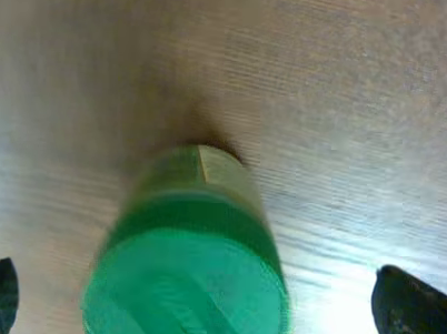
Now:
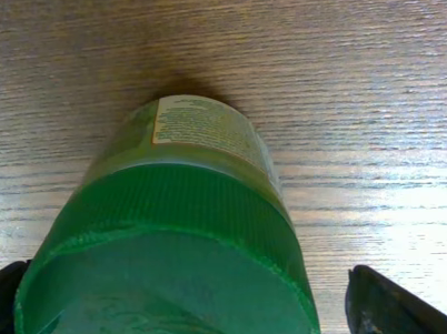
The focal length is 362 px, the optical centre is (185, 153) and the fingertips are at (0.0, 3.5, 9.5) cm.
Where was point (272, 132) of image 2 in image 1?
[265, 194]
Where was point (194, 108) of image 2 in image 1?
[219, 161]
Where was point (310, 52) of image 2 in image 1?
[309, 146]
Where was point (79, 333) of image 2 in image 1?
[133, 295]
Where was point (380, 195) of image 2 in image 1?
[329, 263]
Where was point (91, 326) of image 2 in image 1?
[144, 291]
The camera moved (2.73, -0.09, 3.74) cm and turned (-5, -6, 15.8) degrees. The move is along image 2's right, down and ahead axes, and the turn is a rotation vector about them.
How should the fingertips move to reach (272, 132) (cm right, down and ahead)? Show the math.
In image 1: (265, 194)
Lens distortion: small
Without the rotation = (265, 194) rotated by (5, 6, -15.8) degrees = (309, 134)
Parallax in x = 309 - 272 = 37 px
Pixels from centre = 309 - 185 = 124 px
Depth = (focal length * move right - pixels from centre * move ahead) / parallax = (362 * 2.73 - 124 * 3.74) / 37 = (988.26 - 463.76) / 37 = 524.5 / 37 = 14.2 cm
Right of the camera = (x - centre x) * depth / focal length = (272 - 185) * 14.2 / 362 = 3.4 cm
Down from the camera = (y - centre y) * depth / focal length = (132 - 153) * 14.2 / 362 = -0.8 cm
From the fingertips = (right, down, depth) - fingertips = (3.4, -0.8, 14.2) - (0.0, 3.5, 9.5) = (3.4, -4.3, 4.7) cm
Between the fingers? no
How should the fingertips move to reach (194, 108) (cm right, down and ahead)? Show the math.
In image 1: (219, 161)
Lens distortion: small
Without the rotation = (219, 161) rotated by (5, 6, -15.8) degrees = (254, 115)
Parallax in x = 254 - 194 = 60 px
Pixels from centre = 254 - 185 = 69 px
Depth = (focal length * move right - pixels from centre * move ahead) / parallax = (362 * 2.73 - 69 * 3.74) / 60 = (988.26 - 258.06) / 60 = 730.2 / 60 = 12.2 cm
Right of the camera = (x - centre x) * depth / focal length = (194 - 185) * 12.2 / 362 = 0.3 cm
Down from the camera = (y - centre y) * depth / focal length = (108 - 153) * 12.2 / 362 = -1.5 cm
From the fingertips = (right, down, depth) - fingertips = (0.3, -1.5, 12.2) - (0.0, 3.5, 9.5) = (0.3, -5.0, 2.7) cm
Between the fingers? no
